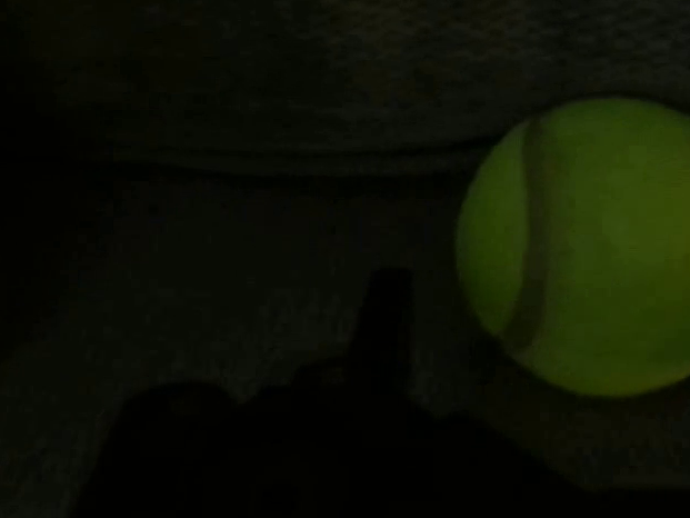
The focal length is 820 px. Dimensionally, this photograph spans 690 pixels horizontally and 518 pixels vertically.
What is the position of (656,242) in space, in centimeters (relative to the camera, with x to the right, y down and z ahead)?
(5.5, -0.3, 13.8)

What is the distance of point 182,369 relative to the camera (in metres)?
0.18

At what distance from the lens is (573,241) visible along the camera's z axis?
142 mm

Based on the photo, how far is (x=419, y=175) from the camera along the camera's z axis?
0.652 ft

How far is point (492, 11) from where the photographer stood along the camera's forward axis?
0.507ft

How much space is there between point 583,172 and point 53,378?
122 millimetres

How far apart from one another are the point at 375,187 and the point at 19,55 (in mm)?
84

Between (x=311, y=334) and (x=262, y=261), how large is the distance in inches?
1.02

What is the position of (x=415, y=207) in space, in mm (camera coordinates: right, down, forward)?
(18, -13, 202)

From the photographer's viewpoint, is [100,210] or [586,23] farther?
[100,210]

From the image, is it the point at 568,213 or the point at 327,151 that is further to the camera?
the point at 327,151

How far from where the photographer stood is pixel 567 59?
156 millimetres

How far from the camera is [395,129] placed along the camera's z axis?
184 millimetres

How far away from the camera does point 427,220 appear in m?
0.20

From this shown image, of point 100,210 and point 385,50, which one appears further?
point 100,210

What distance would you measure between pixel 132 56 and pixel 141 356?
0.07 metres

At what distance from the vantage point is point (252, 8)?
167mm

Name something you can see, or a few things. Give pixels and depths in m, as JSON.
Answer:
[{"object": "yellow-green tennis ball", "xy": [609, 248], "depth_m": 0.140}]
